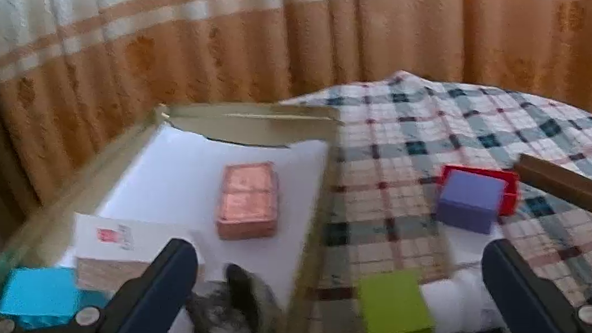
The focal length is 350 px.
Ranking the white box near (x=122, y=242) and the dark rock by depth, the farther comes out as the white box.
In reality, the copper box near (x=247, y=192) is 4.4 centimetres wide.
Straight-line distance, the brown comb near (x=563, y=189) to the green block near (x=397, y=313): 18.9 centimetres.
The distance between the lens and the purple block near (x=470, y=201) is 20.0 centimetres.
